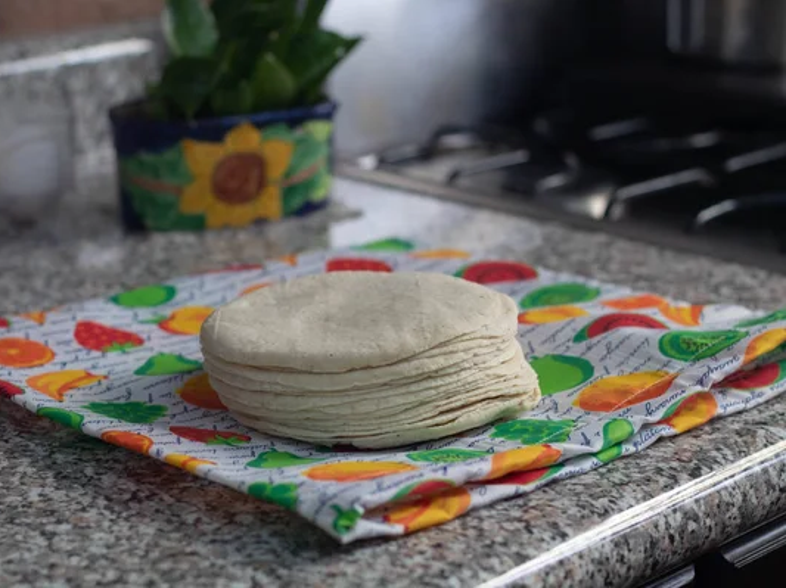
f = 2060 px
real length of the top tortilla at 354,322? [cm] Answer in JSON.
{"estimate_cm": 14.5}
What's the depth to the flower pot at 220,168? [cm] Answer in JSON.
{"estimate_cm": 127.5}
How long is it, the flower pot at 220,168? [cm] Answer in JSON.
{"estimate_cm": 13.1}
Give me the direct distance from the flower pot at 220,168 to the stack of tortilla at 369,357. [cm] Answer in JSON.
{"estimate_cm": 38.5}
